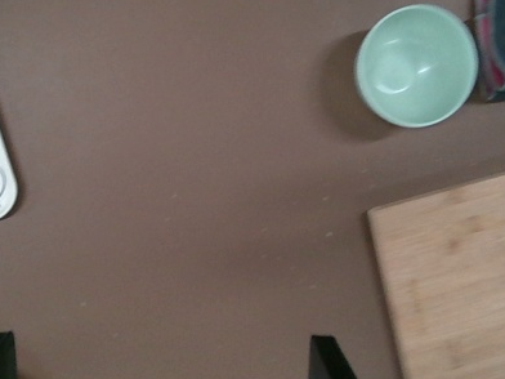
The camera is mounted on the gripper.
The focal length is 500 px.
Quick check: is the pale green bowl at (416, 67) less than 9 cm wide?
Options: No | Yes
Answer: No
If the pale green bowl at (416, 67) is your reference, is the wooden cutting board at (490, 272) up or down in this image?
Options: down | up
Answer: down
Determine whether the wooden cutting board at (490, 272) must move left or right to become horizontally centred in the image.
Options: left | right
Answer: left
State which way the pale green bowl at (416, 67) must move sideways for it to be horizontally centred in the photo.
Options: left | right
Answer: left
